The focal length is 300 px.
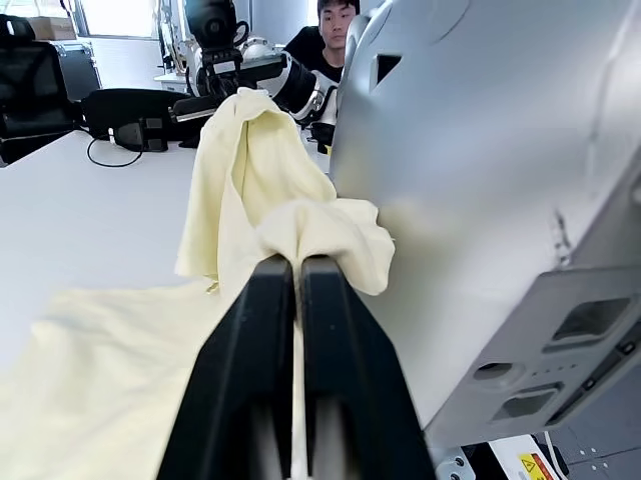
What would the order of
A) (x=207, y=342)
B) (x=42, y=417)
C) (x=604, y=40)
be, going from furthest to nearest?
(x=42, y=417) > (x=604, y=40) > (x=207, y=342)

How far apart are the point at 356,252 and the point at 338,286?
0.027 meters

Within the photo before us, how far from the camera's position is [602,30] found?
0.085 metres

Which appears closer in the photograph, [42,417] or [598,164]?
[598,164]

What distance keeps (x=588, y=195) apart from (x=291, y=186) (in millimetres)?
119

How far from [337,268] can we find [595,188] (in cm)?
8.1

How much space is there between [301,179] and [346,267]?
0.079 meters

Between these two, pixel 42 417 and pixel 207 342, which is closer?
pixel 207 342

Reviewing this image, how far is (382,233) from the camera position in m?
0.140

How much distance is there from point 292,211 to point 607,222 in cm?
9.7

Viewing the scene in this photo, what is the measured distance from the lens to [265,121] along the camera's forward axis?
0.558 feet

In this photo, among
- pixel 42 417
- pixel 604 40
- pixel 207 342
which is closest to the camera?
pixel 207 342

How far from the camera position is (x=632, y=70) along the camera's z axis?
0.260 feet

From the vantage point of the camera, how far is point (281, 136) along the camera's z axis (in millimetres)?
165

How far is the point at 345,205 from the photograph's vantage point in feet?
0.467

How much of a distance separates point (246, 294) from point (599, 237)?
109 mm

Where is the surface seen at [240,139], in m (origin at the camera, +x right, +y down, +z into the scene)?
(-0.045, -0.065, 0.172)

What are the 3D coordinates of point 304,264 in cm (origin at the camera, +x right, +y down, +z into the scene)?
(-0.4, 0.3, 8.3)

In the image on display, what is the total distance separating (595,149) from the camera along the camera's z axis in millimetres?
88

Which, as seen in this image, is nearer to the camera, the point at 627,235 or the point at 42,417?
the point at 627,235

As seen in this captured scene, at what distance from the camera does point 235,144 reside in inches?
6.78

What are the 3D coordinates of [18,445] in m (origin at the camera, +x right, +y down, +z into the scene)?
(-0.251, 0.160, 0.244)

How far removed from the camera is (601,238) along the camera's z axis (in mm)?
95
